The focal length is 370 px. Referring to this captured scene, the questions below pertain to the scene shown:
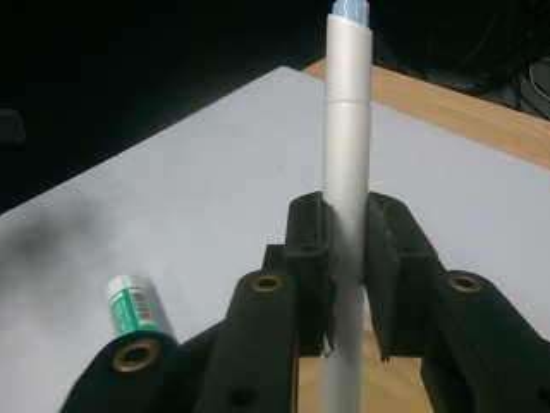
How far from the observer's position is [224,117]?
0.455 metres

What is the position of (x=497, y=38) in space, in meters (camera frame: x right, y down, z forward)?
(0.813, -0.613, 1.289)

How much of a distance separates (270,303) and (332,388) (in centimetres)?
4.5

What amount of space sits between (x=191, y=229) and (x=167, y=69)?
0.939 ft

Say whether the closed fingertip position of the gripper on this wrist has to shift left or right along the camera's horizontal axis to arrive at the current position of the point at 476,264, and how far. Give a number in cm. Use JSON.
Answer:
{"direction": "right", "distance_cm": 12.1}

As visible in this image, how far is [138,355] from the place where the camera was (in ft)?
0.204

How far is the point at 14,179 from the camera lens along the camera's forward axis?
450mm

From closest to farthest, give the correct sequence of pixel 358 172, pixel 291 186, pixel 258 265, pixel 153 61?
pixel 358 172, pixel 258 265, pixel 291 186, pixel 153 61

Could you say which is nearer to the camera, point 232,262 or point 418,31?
point 232,262

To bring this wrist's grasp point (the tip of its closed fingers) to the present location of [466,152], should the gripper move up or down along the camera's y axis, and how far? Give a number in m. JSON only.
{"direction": "up", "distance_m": 0.056}

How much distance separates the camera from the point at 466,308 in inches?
2.40

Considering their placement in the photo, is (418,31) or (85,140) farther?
(418,31)

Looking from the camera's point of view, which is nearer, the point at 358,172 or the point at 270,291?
the point at 270,291

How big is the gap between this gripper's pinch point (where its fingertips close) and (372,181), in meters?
0.226

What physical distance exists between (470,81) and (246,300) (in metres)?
1.688

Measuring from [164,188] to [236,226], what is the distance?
103mm

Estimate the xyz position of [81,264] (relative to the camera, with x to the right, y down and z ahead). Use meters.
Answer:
(-0.163, 0.049, 0.331)

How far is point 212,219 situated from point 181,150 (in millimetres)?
125

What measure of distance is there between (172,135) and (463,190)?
32.4 cm

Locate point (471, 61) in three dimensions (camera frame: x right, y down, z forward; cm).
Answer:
(77.0, -56.9, 139.3)

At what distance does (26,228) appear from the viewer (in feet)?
1.257

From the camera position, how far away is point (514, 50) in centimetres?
136.9

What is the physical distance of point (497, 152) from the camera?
31.7 cm

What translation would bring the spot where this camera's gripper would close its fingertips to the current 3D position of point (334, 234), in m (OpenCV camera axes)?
(-0.004, 0.001, -0.018)

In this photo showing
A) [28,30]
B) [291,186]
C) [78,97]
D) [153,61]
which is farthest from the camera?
[153,61]

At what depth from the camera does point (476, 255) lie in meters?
0.252

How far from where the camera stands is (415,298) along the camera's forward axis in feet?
0.241
